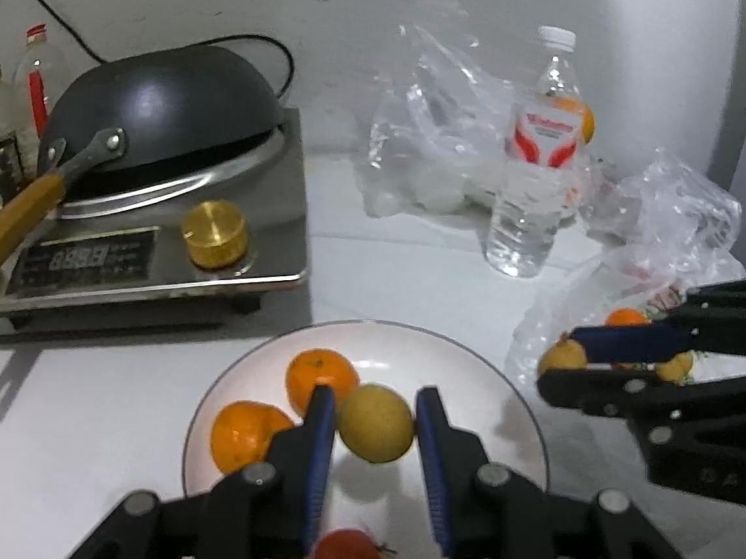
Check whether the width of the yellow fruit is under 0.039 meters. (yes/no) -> yes
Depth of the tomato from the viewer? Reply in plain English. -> Somewhere near 0.136 meters.
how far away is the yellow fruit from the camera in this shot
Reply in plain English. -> Roughly 0.114 meters.
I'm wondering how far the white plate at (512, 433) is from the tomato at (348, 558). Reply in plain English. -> Roughly 0.108 meters in a straight line.
